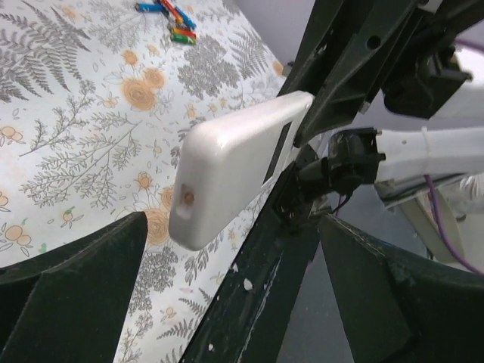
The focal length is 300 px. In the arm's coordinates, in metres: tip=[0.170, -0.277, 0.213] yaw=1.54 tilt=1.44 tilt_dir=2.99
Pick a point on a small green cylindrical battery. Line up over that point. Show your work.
Small green cylindrical battery: at (178, 38)
Spot straight below the gripper: (233, 220)
Offset right in the picture ≈ 0.027 m (as if seen from straight overhead; perspective puts the point's pixel left of the landing spot)
Offset up in the picture ≈ 0.358 m
Picture right, in the arm's axes = (cos(yaw), sin(yaw)) = (cos(1.54), sin(1.54)) = (0.031, 1.000)
Picture up, in the arm's axes = (-sin(yaw), cos(yaw)) = (-1.000, 0.031)
Move = offset right × picture right + offset up × picture up = 0.027 × (0.031, 1.000) + 0.358 × (-1.000, 0.031) = (-0.357, 0.038) m
New position = tip + move = (0.170, -0.277) + (-0.357, 0.038) = (-0.187, -0.239) m
Length of the move = √((-0.357)² + 0.038²) = 0.359 m
Lined up already (within 0.02 m)? 0.359 ≥ 0.02, so no
